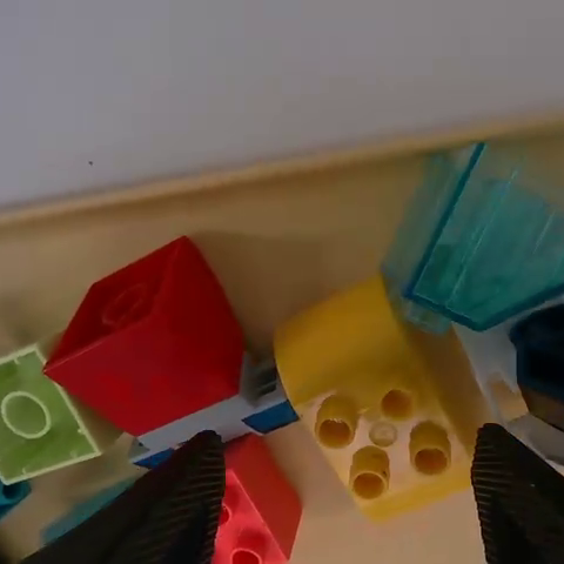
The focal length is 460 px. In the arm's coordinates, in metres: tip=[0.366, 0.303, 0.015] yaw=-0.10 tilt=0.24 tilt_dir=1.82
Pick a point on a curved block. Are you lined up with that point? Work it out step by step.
Curved block: at (337, 341)
Where the gripper would land: (355, 419)
Offset right in the picture ≈ -0.005 m
Offset up in the picture ≈ 0.018 m
Picture right, in the arm's axes = (cos(yaw), sin(yaw)) = (cos(-0.10), sin(-0.10)) = (0.995, -0.100)
Picture up, in the arm's axes = (-sin(yaw), cos(yaw)) = (0.100, 0.995)
Move = offset right × picture right + offset up × picture up = -0.005 × (0.995, -0.100) + 0.018 × (0.100, 0.995) = (-0.003, 0.018) m
New position = tip + move = (0.366, 0.303) + (-0.003, 0.018) = (0.363, 0.321) m
Distance to move = √((-0.003)² + 0.018²) = 0.018 m
Lined up (within 0.02 m)? 0.018 < 0.02, so yes
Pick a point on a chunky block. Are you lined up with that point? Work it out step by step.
Chunky block: at (155, 347)
Where the gripper would land: (355, 419)
Offset right in the picture ≈ -0.043 m
Offset up in the picture ≈ 0.020 m
Picture right, in the arm's axes = (cos(yaw), sin(yaw)) = (cos(-0.10), sin(-0.10)) = (0.995, -0.100)
Picture up, in the arm's axes = (-sin(yaw), cos(yaw)) = (0.100, 0.995)
Move = offset right × picture right + offset up × picture up = -0.043 × (0.995, -0.100) + 0.020 × (0.100, 0.995) = (-0.041, 0.024) m
New position = tip + move = (0.366, 0.303) + (-0.041, 0.024) = (0.325, 0.327) m
Distance to move = √((-0.041)² + 0.024²) = 0.048 m
Lined up (within 0.02 m)? 0.048 ≥ 0.02, so no
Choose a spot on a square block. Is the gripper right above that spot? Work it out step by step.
Square block: at (26, 413)
Where the gripper would land: (355, 419)
Offset right in the picture ≈ -0.086 m
Offset up in the picture ≈ -0.003 m
Picture right, in the arm's axes = (cos(yaw), sin(yaw)) = (cos(-0.10), sin(-0.10)) = (0.995, -0.100)
Picture up, in the arm's axes = (-sin(yaw), cos(yaw)) = (0.100, 0.995)
Move = offset right × picture right + offset up × picture up = -0.086 × (0.995, -0.100) + (-0.003) × (0.100, 0.995) = (-0.086, 0.006) m
New position = tip + move = (0.366, 0.303) + (-0.086, 0.006) = (0.280, 0.309) m
Distance to move = √((-0.086)² + 0.006²) = 0.086 m
Lined up (within 0.02 m)? 0.086 ≥ 0.02, so no
